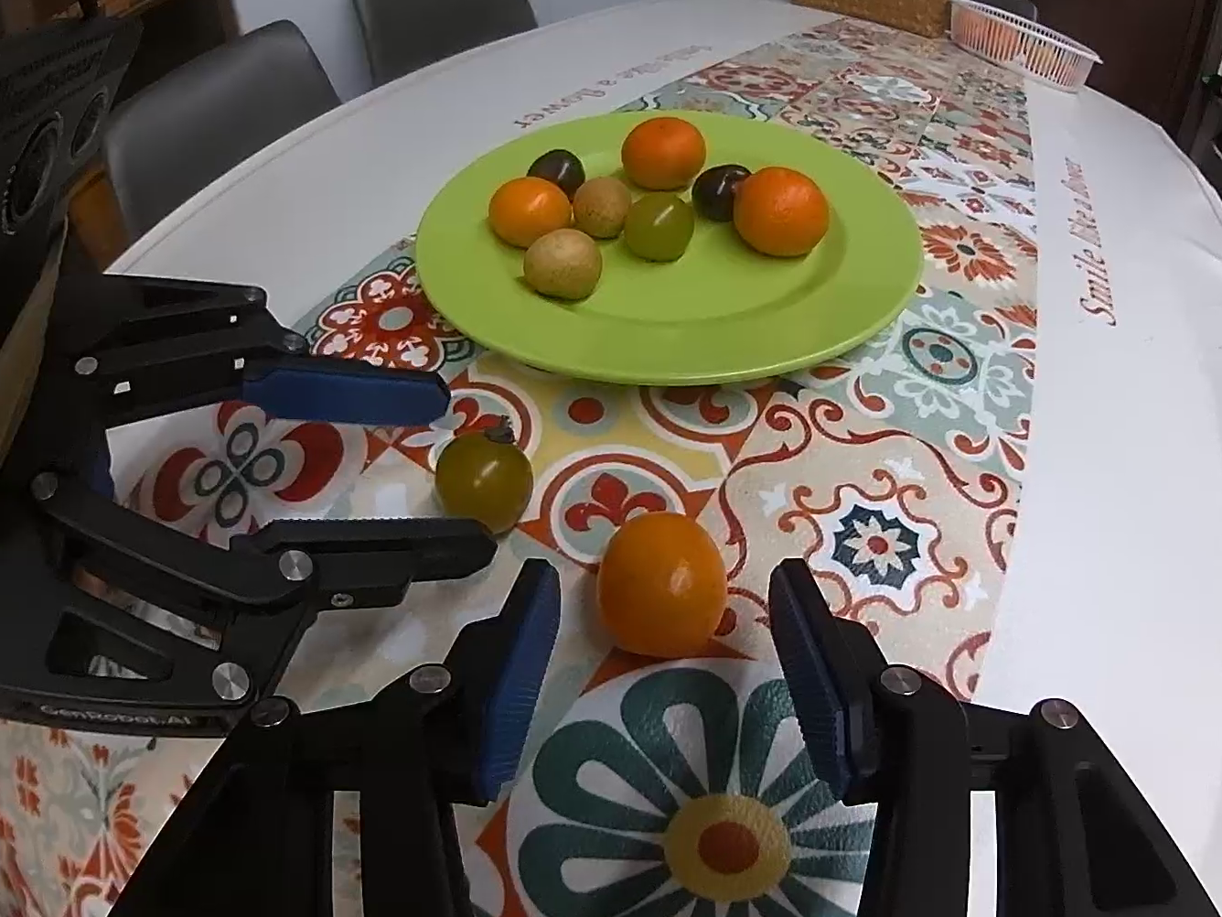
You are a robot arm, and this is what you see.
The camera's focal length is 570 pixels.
Q1. Who's closer to the camera, the orange at pixel <663, 576> or the green plate?
A1. The orange

Q2. Is the orange at pixel <663, 576>'s width under 50 mm? True or false?
A2. True

Q3. open gripper how much for the green fruit at pixel <658, 225> in mm?
A3. 27 mm

Q4. If I drew a straight line from the green plate at pixel <713, 316> to the orange at pixel <663, 576>, how long would it be in mm?
A4. 110 mm

Q5. I'd like the distance from the camera to the green fruit at pixel <658, 225>. I need it in mm.
A5. 211 mm

